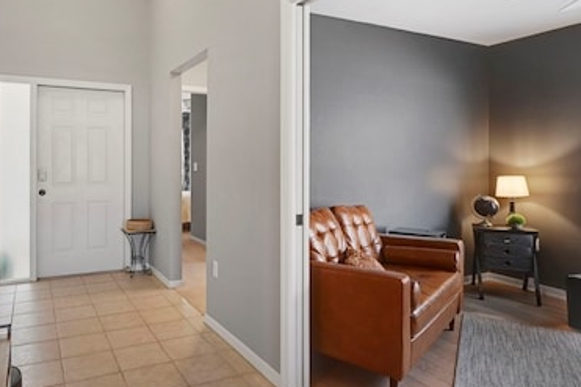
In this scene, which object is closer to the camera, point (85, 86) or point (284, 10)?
point (284, 10)

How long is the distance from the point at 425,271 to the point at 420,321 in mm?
850

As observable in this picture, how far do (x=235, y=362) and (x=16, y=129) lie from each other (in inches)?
133

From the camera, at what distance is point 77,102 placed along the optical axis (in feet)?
14.6

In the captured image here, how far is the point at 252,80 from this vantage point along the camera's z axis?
8.49 ft

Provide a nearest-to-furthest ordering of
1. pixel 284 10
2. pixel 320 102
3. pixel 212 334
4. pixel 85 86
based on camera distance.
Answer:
pixel 284 10, pixel 212 334, pixel 320 102, pixel 85 86

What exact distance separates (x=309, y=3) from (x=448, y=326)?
2567 millimetres

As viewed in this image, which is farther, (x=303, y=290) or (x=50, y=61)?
(x=50, y=61)

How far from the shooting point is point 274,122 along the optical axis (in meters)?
2.38

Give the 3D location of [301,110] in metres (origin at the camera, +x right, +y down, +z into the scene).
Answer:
(0.05, -0.45, 2.26)

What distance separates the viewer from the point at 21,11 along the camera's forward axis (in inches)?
159

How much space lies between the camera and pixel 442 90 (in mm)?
4597

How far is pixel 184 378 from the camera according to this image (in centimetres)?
250

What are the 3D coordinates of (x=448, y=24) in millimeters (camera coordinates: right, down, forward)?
(1525, -1663, 4167)

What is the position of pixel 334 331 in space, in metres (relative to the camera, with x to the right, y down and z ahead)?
(0.23, 0.77, 2.49)

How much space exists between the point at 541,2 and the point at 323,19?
1800mm

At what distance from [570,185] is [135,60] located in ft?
15.6

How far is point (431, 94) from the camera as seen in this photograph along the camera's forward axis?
4.51 meters

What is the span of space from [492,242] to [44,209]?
15.0ft

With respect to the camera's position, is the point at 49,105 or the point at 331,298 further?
the point at 49,105

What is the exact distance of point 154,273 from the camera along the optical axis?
472 centimetres

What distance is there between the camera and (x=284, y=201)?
2.29m

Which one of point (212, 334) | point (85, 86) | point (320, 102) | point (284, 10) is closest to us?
point (284, 10)
